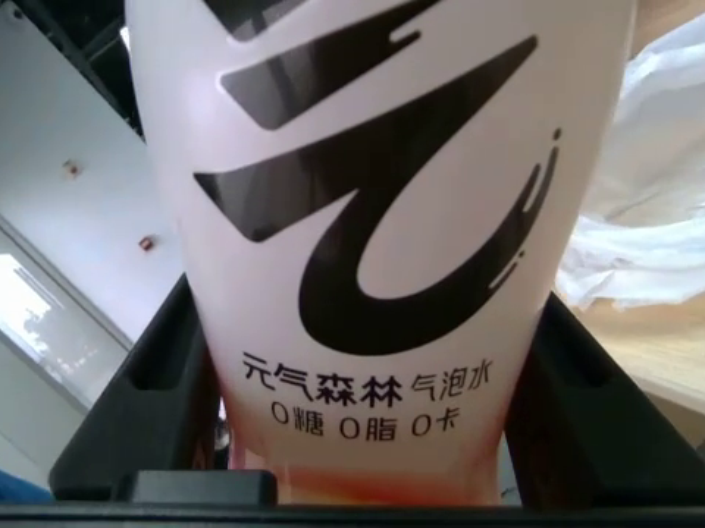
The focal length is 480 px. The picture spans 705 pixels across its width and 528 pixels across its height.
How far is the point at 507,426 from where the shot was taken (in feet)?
0.33

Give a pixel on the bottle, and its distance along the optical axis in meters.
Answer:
(363, 220), 0.057 meters

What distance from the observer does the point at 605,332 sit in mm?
412

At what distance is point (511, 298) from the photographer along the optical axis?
0.07m

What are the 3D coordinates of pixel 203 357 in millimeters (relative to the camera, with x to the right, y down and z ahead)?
(-27, 17, 84)

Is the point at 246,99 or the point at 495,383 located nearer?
the point at 246,99

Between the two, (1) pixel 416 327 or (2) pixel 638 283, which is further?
(2) pixel 638 283

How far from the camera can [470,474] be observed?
0.09 meters

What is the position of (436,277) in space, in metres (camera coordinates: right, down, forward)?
(0.011, 0.002, 0.062)

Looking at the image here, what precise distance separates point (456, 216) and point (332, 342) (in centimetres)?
2.4

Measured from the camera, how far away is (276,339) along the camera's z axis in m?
0.07

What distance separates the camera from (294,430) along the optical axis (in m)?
0.08

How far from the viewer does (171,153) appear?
59mm

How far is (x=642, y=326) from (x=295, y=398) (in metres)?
0.40

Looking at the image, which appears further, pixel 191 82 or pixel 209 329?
pixel 209 329

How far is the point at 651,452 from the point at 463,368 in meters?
0.03

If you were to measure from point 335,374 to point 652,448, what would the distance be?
46 mm

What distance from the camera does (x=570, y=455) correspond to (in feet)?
0.24
